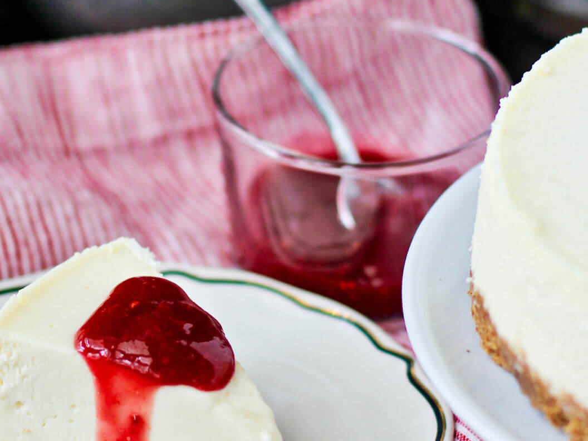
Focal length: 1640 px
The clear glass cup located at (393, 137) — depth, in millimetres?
611
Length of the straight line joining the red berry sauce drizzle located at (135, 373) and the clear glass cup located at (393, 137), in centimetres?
22.2
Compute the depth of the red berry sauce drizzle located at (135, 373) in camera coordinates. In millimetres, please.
420
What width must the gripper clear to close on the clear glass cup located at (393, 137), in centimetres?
8.7
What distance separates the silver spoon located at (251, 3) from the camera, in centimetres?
56.2
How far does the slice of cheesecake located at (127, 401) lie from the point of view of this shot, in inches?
16.8
